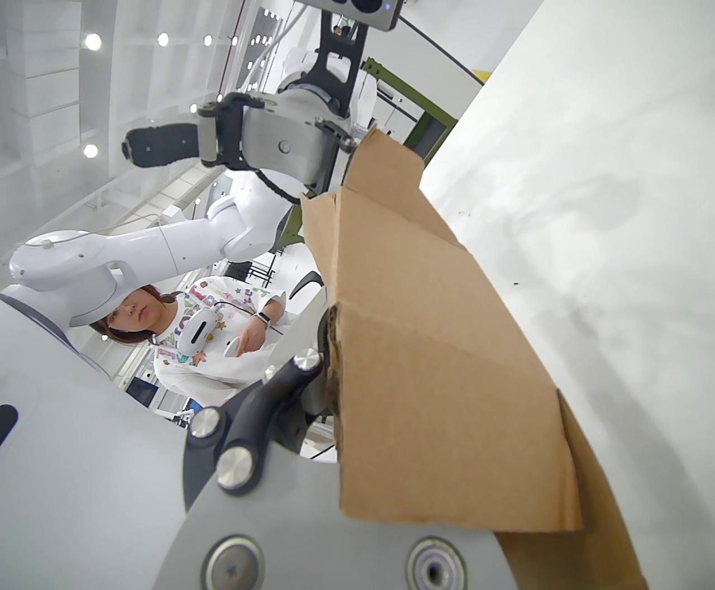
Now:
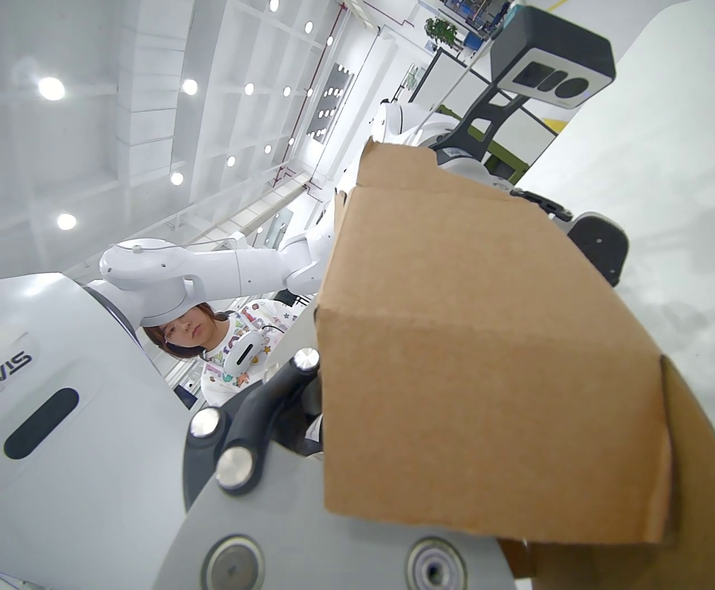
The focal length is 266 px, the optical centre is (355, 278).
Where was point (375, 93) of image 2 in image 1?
[308, 40]
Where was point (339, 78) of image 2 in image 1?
[266, 24]
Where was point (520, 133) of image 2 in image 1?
[455, 87]
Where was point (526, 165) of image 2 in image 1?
[454, 120]
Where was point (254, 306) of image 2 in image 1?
[203, 284]
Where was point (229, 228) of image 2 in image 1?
[161, 202]
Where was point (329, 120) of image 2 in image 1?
[260, 73]
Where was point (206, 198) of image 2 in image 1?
[129, 170]
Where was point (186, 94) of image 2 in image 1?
[89, 51]
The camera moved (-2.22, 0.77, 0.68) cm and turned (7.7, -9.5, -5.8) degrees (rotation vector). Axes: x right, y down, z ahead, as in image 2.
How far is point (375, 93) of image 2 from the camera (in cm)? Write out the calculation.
In image 1: (308, 40)
Lens distortion: too large to triangulate
Depth by eye ≈ 463.9 cm
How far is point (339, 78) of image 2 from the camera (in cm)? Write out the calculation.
In image 1: (266, 24)
Lens distortion: too large to triangulate
Depth by eye ≈ 492.7 cm
